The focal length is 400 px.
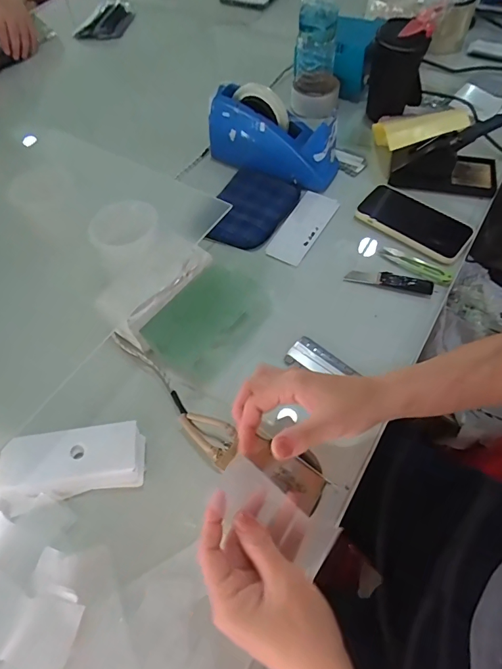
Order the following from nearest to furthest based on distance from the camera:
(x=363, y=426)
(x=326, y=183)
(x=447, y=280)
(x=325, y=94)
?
(x=363, y=426)
(x=447, y=280)
(x=326, y=183)
(x=325, y=94)

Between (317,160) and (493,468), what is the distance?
74.8cm

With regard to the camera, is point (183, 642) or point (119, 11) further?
point (119, 11)

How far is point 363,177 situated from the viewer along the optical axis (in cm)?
67.4

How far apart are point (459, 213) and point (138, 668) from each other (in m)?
0.672

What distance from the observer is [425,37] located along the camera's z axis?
1.994 feet

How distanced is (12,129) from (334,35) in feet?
2.559

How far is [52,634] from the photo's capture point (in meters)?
0.332

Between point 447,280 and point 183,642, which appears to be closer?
point 183,642

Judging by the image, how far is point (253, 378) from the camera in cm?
37.6

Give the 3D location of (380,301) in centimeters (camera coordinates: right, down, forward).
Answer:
(17.5, -4.4, 54.7)

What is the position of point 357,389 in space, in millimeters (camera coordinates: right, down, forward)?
(88, 45, 333)

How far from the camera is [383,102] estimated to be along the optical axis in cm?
74.7

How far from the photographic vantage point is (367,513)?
0.640 meters

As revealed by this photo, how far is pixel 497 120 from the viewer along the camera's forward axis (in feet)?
1.895

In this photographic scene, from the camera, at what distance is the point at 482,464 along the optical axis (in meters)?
0.891

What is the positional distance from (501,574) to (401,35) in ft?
2.384

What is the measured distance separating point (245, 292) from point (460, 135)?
1.314 feet

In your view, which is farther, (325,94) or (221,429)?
(325,94)

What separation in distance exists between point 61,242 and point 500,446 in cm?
94.7

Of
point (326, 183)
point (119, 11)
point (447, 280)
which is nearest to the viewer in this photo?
point (447, 280)

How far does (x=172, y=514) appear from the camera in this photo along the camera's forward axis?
0.413 metres

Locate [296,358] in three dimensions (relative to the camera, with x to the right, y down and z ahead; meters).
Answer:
(0.056, 0.030, 0.496)
